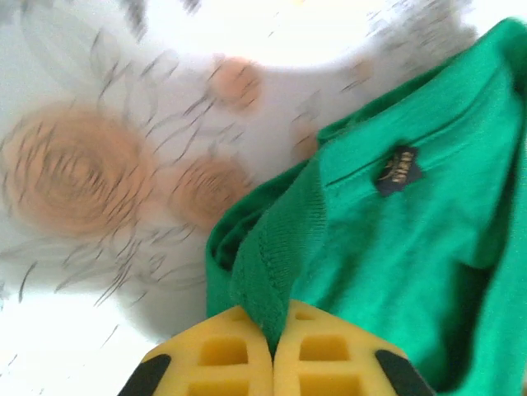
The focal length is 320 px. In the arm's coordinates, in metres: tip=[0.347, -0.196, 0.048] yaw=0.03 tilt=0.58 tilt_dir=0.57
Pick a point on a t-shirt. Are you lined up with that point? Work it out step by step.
T-shirt: at (395, 255)
Where the gripper would land: (228, 275)
Offset right in the image ≈ 0.076 m
Offset up in the image ≈ -0.001 m
Image right, in the arm's axes = (cos(yaw), sin(yaw)) = (cos(0.03), sin(0.03)) = (1.000, 0.030)
Image up, in the arm's axes = (-sin(yaw), cos(yaw)) = (-0.030, 1.000)
Move = offset right * image right + offset up * image up = 0.076 * (1.000, 0.030) + (-0.001) * (-0.030, 1.000) = (0.076, 0.001) m
Goal = tip + move = (0.347, -0.196) + (0.076, 0.001) = (0.423, -0.195) m
Distance to move = sqrt(0.076^2 + 0.001^2) = 0.076 m
Lined up (within 0.02 m)? 0.076 >= 0.02, so no
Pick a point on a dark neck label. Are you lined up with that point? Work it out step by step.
Dark neck label: at (398, 169)
Where the gripper would land: (228, 275)
Offset right in the image ≈ 0.067 m
Offset up in the image ≈ 0.038 m
Image right, in the arm's axes = (cos(yaw), sin(yaw)) = (cos(0.03), sin(0.03)) = (1.000, 0.030)
Image up, in the arm's axes = (-sin(yaw), cos(yaw)) = (-0.030, 1.000)
Move = offset right * image right + offset up * image up = 0.067 * (1.000, 0.030) + 0.038 * (-0.030, 1.000) = (0.066, 0.040) m
Goal = tip + move = (0.347, -0.196) + (0.066, 0.040) = (0.413, -0.156) m
Distance to move = sqrt(0.066^2 + 0.040^2) = 0.077 m
Lined up (within 0.02 m)? 0.077 >= 0.02, so no
